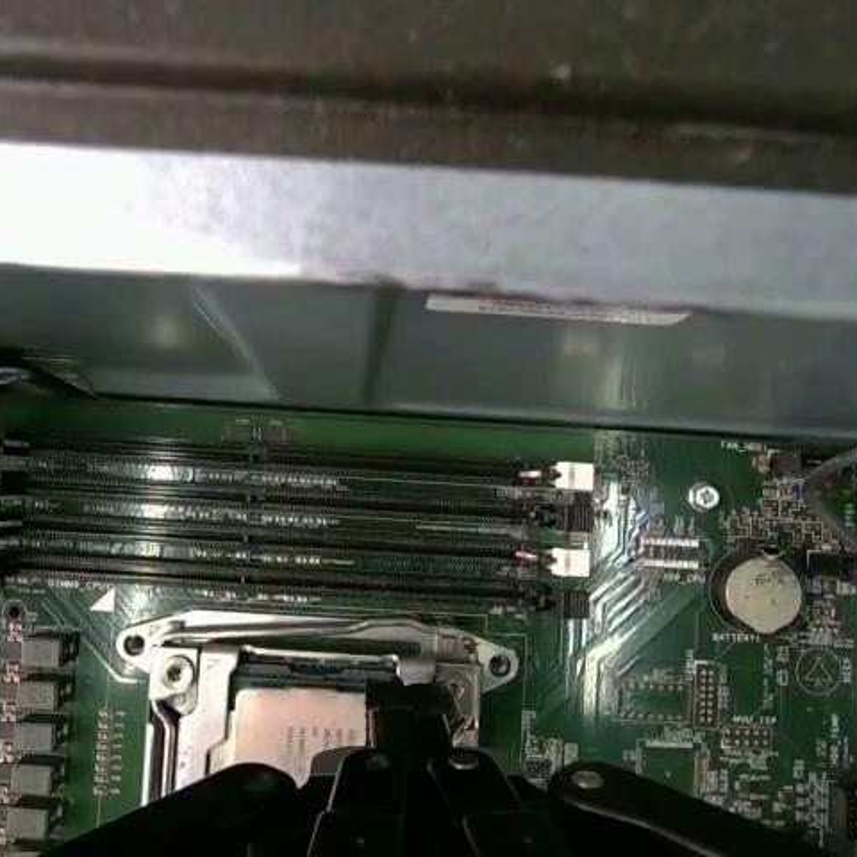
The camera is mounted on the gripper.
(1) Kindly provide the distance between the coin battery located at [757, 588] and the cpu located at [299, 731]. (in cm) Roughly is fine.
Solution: 12
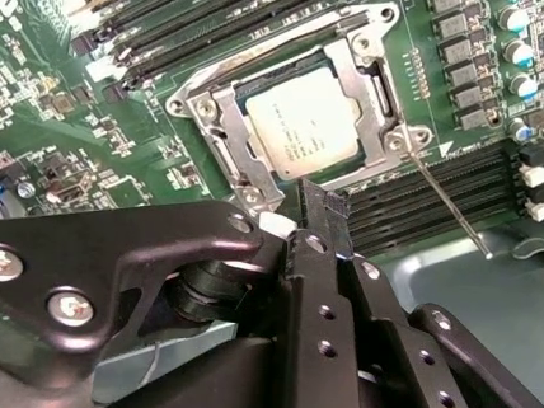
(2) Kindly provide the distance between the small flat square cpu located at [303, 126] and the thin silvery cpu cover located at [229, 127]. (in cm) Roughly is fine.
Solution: 3
